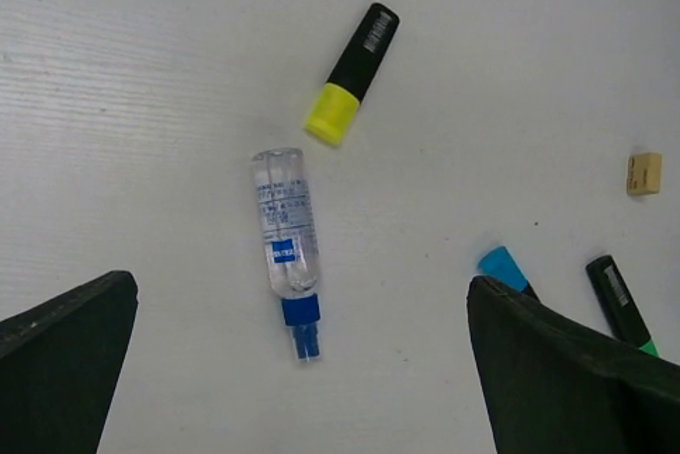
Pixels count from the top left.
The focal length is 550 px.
- If a finger tracing straight across the picture must touch the blue cap at (301,311) before the beige eraser, does it start from the right or left? Return JSON.
- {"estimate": "left"}
- Sideways bump of the beige eraser with the gripper: trailing edge is left or right, camera view? Return JSON.
- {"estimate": "left"}
- A caption banner slides in from one edge of the photo. From which edge, bottom or top, must it come to cover the blue cap at (301,311) before the beige eraser? Return JSON.
- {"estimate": "bottom"}
